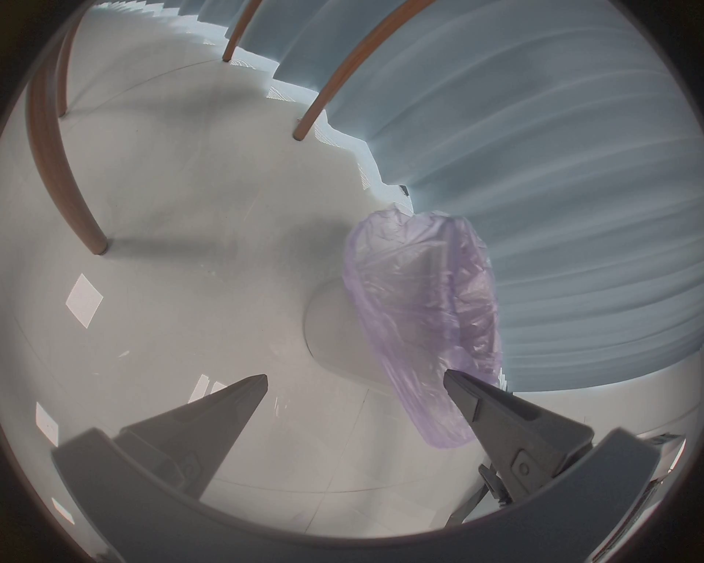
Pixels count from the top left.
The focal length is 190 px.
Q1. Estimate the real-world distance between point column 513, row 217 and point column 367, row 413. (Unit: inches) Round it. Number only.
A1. 26

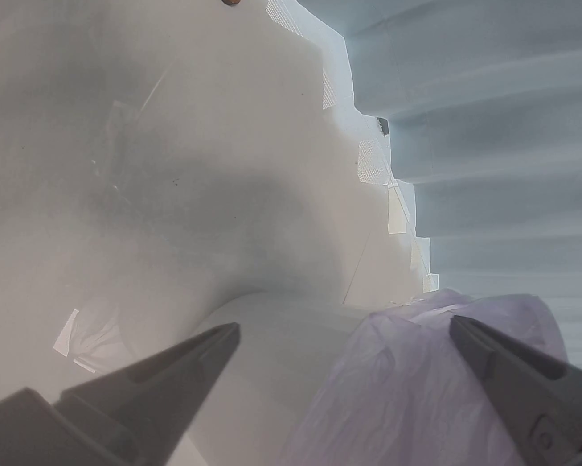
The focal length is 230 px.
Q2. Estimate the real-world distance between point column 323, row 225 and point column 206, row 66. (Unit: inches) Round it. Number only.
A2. 10

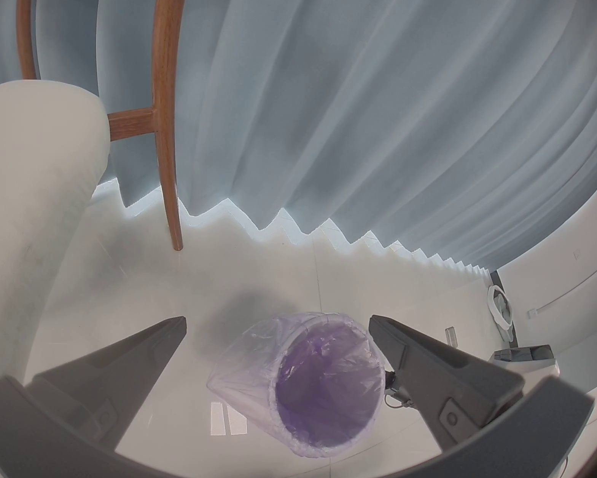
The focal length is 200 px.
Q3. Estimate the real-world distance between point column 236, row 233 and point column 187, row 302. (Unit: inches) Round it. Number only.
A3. 10

